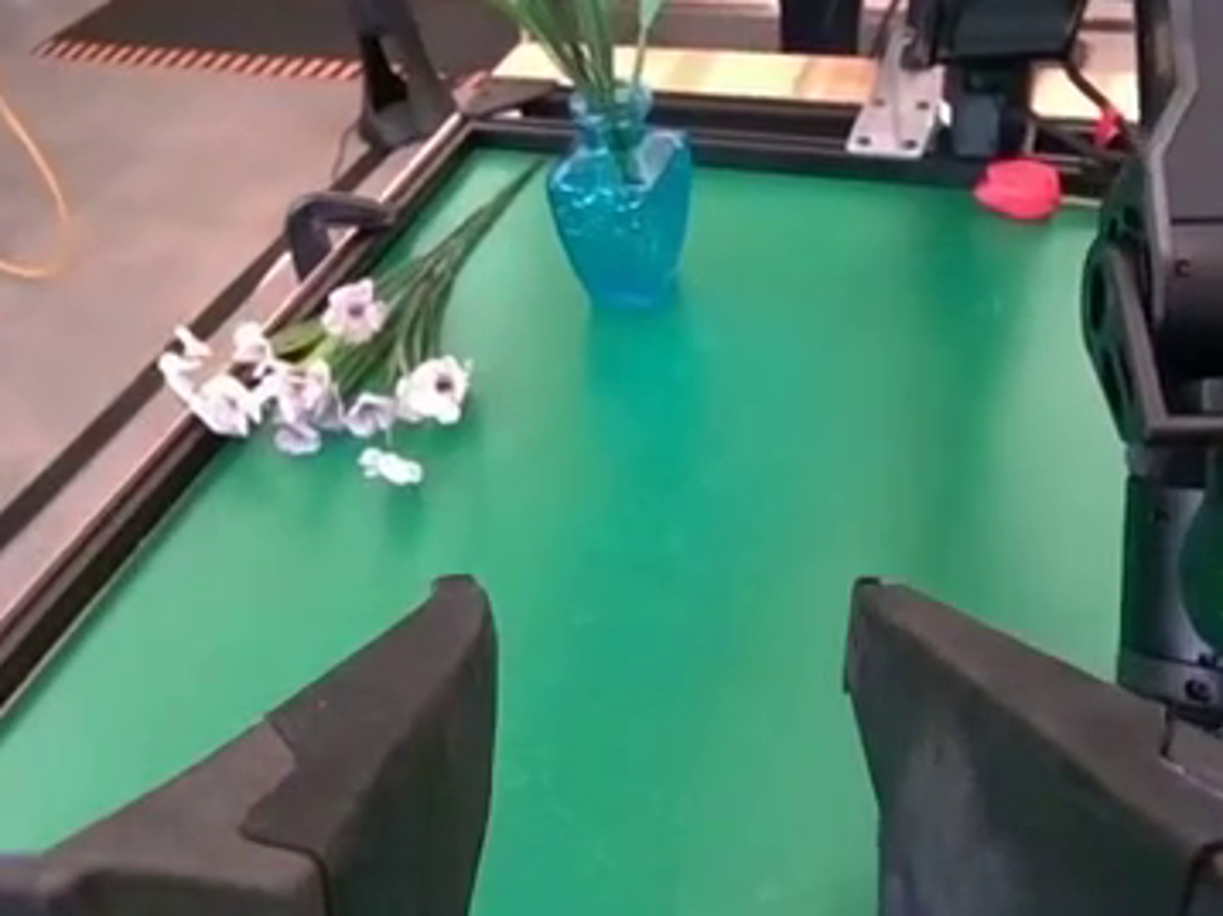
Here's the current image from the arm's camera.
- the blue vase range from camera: 61 cm
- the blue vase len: 13 cm
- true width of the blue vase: 8 cm
